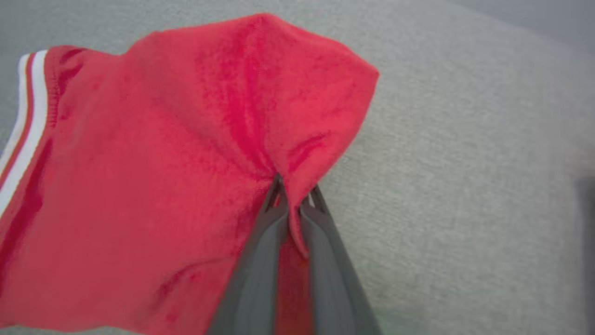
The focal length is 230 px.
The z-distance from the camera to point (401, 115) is 6 in.
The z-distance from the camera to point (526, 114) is 7 in.
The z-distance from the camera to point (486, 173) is 6 in.
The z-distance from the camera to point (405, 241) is 5 in.
